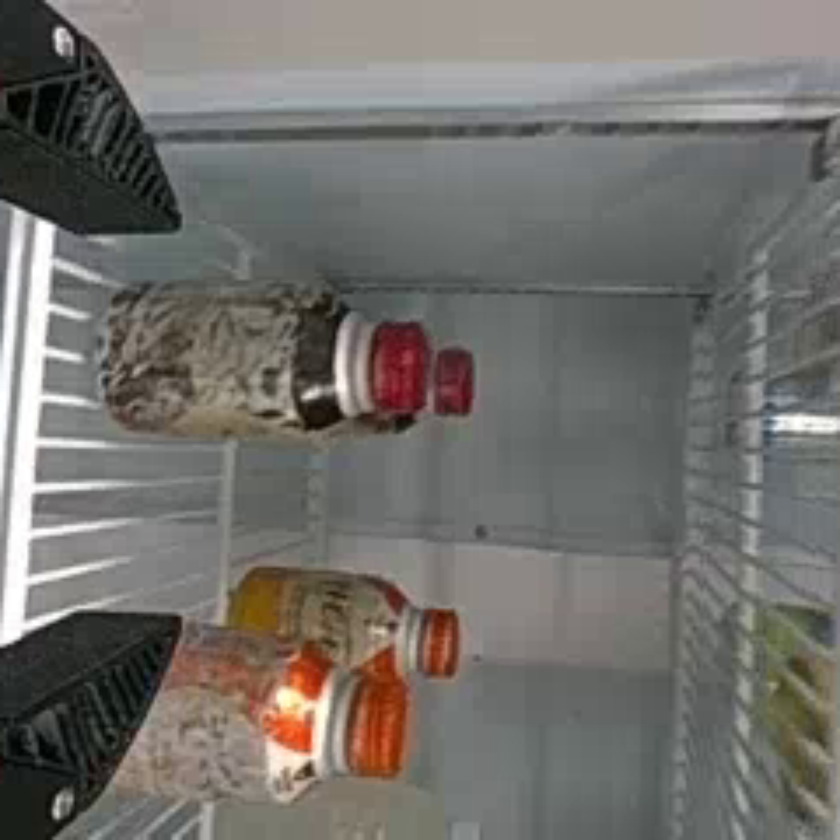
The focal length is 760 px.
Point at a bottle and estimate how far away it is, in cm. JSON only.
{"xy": [341, 610], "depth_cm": 42.0}
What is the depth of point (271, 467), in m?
0.56
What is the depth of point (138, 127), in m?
0.16
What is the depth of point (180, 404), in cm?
29.8
